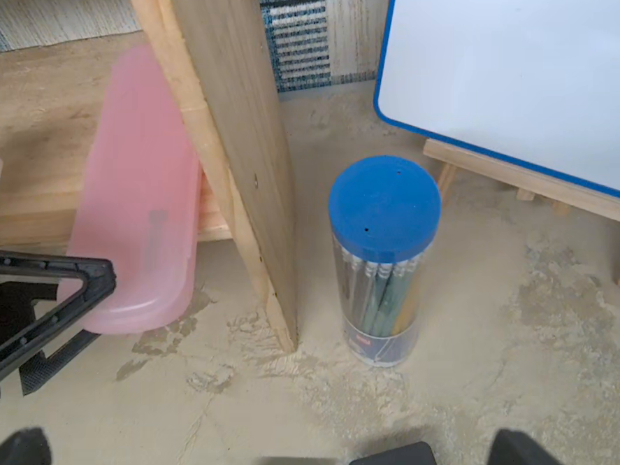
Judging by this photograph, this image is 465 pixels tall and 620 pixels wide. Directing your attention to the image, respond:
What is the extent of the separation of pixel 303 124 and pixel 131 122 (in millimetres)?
336

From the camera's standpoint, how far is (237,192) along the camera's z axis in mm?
254

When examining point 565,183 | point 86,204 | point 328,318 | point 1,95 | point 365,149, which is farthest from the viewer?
point 365,149

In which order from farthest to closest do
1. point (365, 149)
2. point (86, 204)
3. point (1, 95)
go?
point (365, 149) > point (1, 95) > point (86, 204)

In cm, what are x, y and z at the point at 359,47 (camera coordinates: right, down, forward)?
(6.5, -23.5, 62.9)

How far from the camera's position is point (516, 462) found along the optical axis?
94 mm

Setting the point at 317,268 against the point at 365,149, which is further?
the point at 365,149

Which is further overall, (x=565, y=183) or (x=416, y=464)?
(x=565, y=183)

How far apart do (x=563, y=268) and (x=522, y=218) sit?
2.35 inches

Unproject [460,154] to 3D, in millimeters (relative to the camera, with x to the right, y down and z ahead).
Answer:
(140, -70, 456)

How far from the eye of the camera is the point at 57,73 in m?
0.38

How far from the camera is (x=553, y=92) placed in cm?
40.5

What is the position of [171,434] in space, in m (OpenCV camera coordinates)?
(-0.129, 0.172, 0.438)

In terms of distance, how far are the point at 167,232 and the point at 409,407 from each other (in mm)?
279

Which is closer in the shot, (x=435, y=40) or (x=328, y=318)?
(x=435, y=40)

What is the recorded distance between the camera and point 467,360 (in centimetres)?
45.2

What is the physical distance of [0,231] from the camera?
304 millimetres

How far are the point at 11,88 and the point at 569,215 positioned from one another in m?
0.55

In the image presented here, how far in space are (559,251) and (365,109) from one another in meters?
0.27

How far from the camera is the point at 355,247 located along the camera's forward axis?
28.4 cm

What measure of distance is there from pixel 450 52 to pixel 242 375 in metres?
0.34

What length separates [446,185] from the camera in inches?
19.89

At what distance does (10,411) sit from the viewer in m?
0.46
